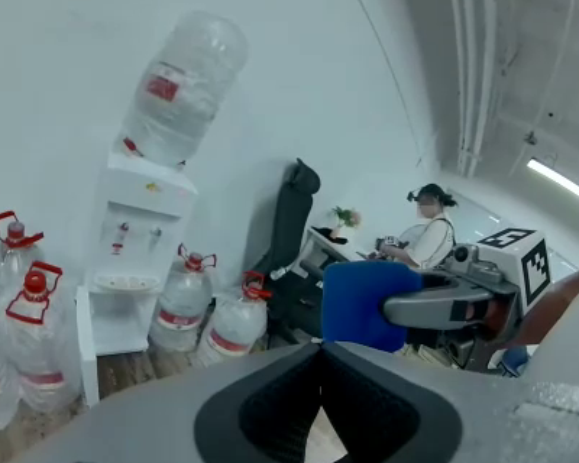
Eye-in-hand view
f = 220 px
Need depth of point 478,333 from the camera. 159 millimeters.
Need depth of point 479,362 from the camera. 158 millimeters.
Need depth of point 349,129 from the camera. 1490 millimeters.
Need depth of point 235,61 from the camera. 626 millimeters.
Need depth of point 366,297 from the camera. 175 millimeters.
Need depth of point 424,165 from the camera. 2860 millimeters.
